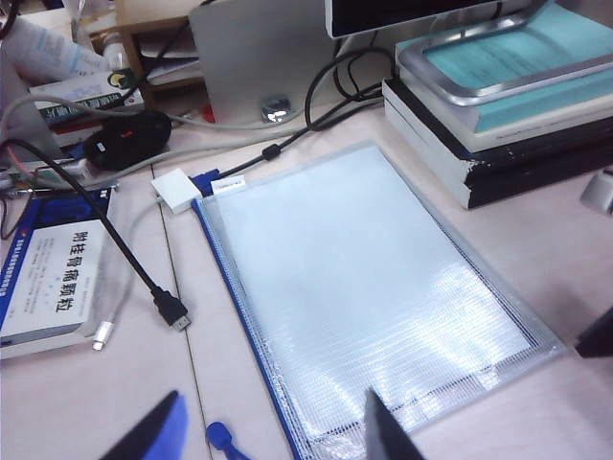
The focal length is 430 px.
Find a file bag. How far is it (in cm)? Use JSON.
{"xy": [369, 287], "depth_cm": 42.5}
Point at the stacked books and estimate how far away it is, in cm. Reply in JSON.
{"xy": [498, 105], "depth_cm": 45.7}
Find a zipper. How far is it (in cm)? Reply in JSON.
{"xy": [244, 314], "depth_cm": 40.8}
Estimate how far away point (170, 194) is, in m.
0.512
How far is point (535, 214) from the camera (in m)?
0.480
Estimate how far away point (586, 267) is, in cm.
42.8
